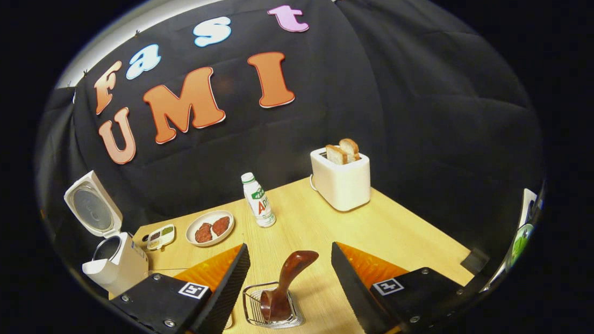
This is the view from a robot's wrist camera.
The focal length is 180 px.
[request] Depth estimate for the white toaster at (342, 180), please.
1) 14 cm 2) 43 cm 3) 24 cm
[reply] 2
[request] Looking at this photo, what's the depth of the wooden table at (350, 231)?
1) 40 cm 2) 27 cm 3) 58 cm 4) 18 cm
[reply] 1
[request] I need the actual distance from the wooden table at (350, 231) to the white toaster at (342, 180), not the on-screen one.
1) 9 cm 2) 15 cm
[reply] 2
[request] Judging from the image, how far is the spot at (162, 208) from the spot at (251, 231)?
1) 13 cm 2) 64 cm 3) 29 cm
[reply] 2
[request] Of the white bottle at (258, 199) and the spot at (186, 277), which is a longer way from the camera?
1) the white bottle at (258, 199) 2) the spot at (186, 277)
[reply] 1
[request] Please tell me the depth of the spot at (188, 236) as seen from the camera.
1) 236 cm 2) 49 cm 3) 107 cm
[reply] 2
[request] Is the spot at (251, 231) set back farther from the camera than the spot at (236, 67)?
1) No 2) Yes
[reply] 1
[request] How far back is the spot at (162, 208) relative to the spot at (373, 196), as seen by the camera?
1) 14 cm 2) 21 cm
[reply] 2
